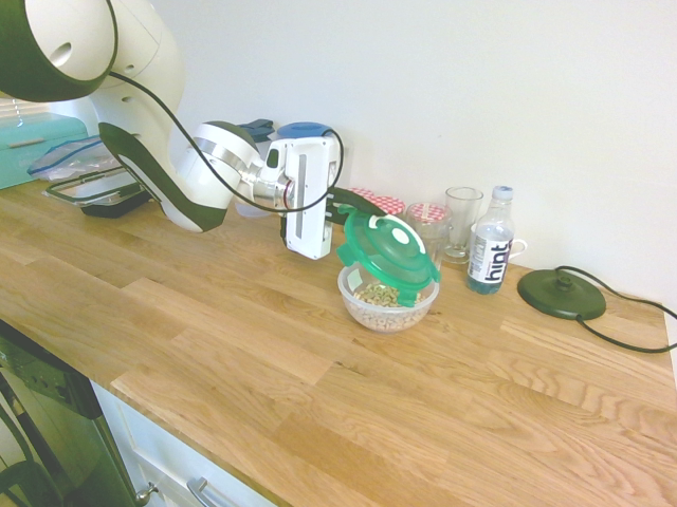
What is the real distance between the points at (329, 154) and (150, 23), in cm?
28.9
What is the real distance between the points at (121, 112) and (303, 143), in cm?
26.7
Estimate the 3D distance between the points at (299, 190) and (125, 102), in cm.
30.0
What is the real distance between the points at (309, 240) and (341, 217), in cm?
7.5
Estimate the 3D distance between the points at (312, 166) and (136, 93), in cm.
28.0
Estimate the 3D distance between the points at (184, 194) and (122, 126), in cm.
13.6
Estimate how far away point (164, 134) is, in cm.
48.4
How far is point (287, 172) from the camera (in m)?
0.664
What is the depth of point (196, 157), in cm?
62.1
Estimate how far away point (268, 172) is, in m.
0.674
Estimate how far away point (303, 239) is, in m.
0.705
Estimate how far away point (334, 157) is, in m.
0.650
